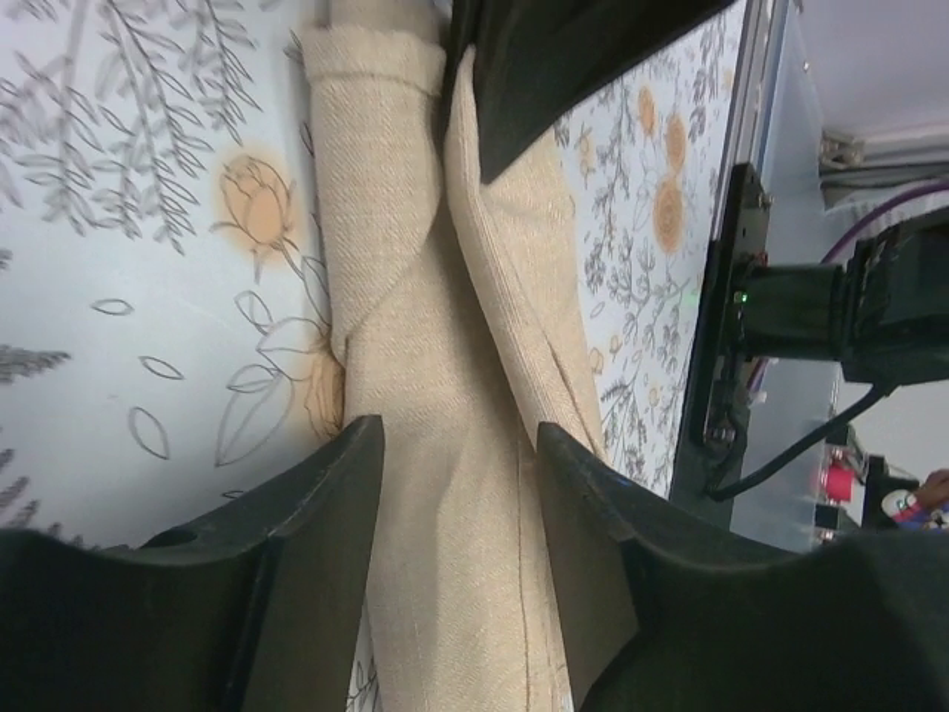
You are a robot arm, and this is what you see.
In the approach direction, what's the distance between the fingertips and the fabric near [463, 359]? Approx. 0.029m.
